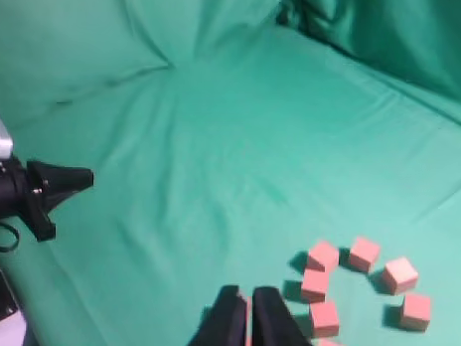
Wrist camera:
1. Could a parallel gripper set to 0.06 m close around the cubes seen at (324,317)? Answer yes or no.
Yes
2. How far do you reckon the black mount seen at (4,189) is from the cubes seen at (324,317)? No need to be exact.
roughly 0.38 m
